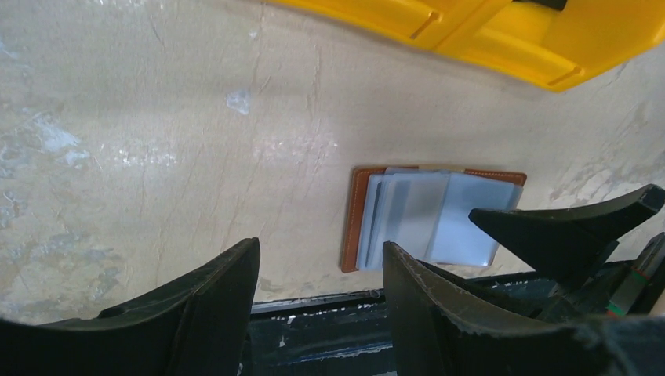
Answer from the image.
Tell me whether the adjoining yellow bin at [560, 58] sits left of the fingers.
no
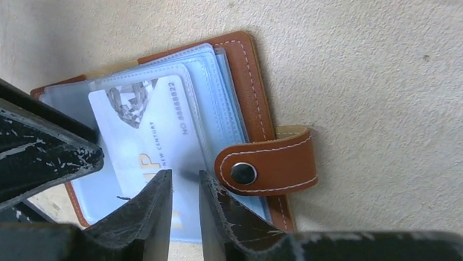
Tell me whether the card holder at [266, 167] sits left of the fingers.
no
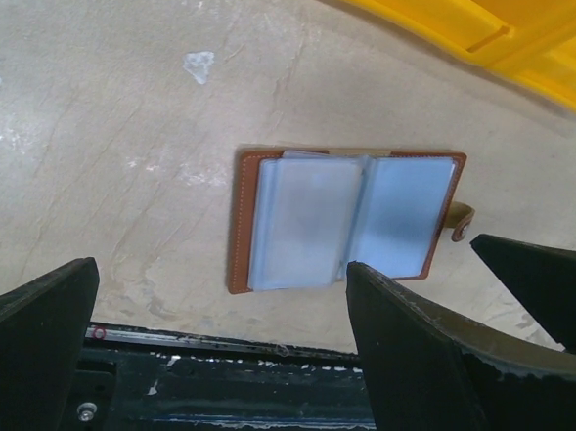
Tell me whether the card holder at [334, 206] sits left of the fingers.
no
